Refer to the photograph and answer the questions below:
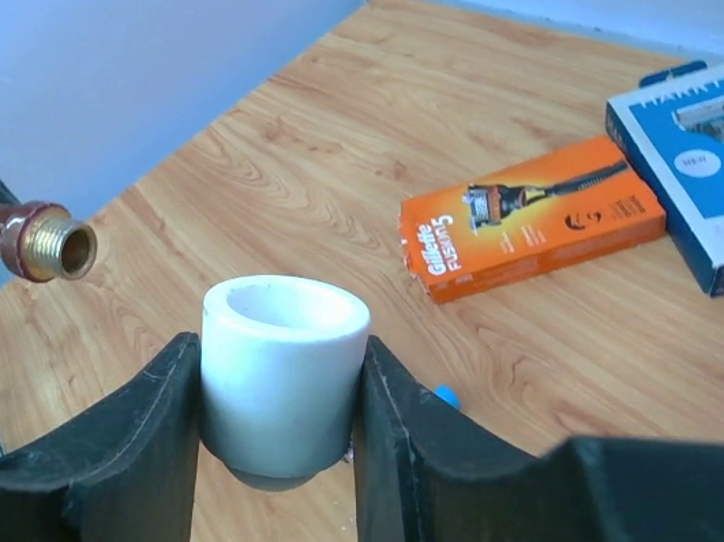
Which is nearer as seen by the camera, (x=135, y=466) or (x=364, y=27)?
(x=135, y=466)

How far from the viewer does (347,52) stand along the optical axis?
0.758 meters

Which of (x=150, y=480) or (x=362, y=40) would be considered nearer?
(x=150, y=480)

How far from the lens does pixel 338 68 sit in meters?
0.739

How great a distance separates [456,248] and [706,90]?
233 millimetres

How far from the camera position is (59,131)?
0.669 meters

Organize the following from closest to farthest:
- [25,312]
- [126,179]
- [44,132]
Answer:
[25,312] < [44,132] < [126,179]

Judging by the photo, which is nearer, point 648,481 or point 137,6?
point 648,481

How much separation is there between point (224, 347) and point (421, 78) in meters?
0.621

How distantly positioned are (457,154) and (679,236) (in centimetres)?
20.8

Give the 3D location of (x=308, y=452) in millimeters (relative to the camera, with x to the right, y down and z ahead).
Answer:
(-11, 36, 113)

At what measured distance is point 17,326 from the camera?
1.982 ft

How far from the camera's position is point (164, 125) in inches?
29.70

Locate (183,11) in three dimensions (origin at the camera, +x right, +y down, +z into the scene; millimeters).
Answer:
(-222, -323, 705)

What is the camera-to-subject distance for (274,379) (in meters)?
0.106

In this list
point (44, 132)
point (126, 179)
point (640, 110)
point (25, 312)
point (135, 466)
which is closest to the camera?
point (135, 466)

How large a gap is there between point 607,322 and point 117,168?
60.2 centimetres

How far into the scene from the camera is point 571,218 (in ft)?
1.540

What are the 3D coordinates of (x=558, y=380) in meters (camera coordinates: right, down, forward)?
(0.130, 0.074, 0.416)

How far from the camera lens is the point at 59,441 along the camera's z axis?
0.076 m

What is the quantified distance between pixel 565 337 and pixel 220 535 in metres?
0.282

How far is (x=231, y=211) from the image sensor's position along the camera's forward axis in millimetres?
624

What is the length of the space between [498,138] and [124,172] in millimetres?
472
